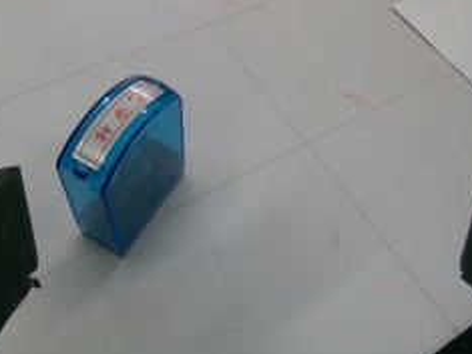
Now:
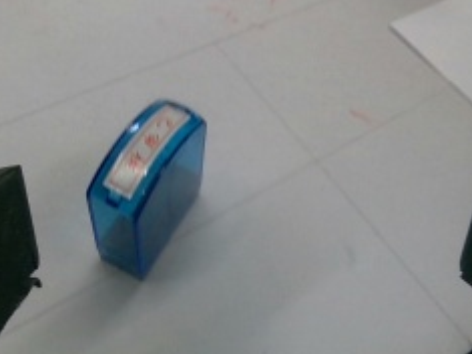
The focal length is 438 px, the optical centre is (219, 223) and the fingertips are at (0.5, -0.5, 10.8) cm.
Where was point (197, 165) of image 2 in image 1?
[177, 143]
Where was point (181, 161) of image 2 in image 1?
[155, 136]
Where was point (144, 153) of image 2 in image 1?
[113, 126]
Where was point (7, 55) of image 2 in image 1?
[2, 36]
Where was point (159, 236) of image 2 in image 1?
[141, 213]
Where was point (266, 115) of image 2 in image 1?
[256, 96]
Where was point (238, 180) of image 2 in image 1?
[224, 160]
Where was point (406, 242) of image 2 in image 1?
[395, 226]
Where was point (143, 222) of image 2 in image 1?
[114, 195]
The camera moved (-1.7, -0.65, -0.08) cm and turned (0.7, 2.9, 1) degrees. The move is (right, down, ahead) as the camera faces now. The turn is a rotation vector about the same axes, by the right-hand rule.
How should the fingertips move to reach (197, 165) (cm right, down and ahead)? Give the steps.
Match in image 1: (177, 143)
Lens distortion: small
Without the rotation = (177, 143) rotated by (-0.7, -2.9, -1) degrees = (153, 149)
Shift in x = 153 - 197 = -44 px
Pixels from centre = 153 - 219 = -66 px
Depth = (focal length * move right - pixels from centre * move ahead) / shift = (438 * (-1.7) - (-66) * (-0.08)) / (-44) = (-744.6 - 5.28) / (-44) = -749.88 / (-44) = 17.0 cm
Right of the camera = (x - centre x) * depth / focal length = (197 - 219) * 17.0 / 438 = -0.9 cm
Down from the camera = (y - centre y) * depth / focal length = (165 - 223) * 17.0 / 438 = -2.3 cm
Offset = (right, down, depth) - fingertips = (-0.9, -2.3, 17.0) - (0.5, -0.5, 10.8) = (-1.4, -1.8, 6.2) cm
Between the fingers? no
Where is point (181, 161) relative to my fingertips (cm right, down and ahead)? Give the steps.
Match in image 1: (155, 136)
Lens distortion: small
Without the rotation = (155, 136) rotated by (-0.7, -2.9, -1) degrees = (131, 142)
Shift in x = 131 - 181 = -50 px
Pixels from centre = 131 - 219 = -88 px
Depth = (focal length * move right - pixels from centre * move ahead) / shift = (438 * (-1.7) - (-88) * (-0.08)) / (-50) = (-744.6 - 7.04) / (-50) = -751.64 / (-50) = 15.0 cm
Right of the camera = (x - centre x) * depth / focal length = (181 - 219) * 15.0 / 438 = -1.3 cm
Down from the camera = (y - centre y) * depth / focal length = (161 - 223) * 15.0 / 438 = -2.1 cm
Offset = (right, down, depth) - fingertips = (-1.3, -2.1, 15.0) - (0.5, -0.5, 10.8) = (-1.8, -1.6, 4.2) cm
Between the fingers? no
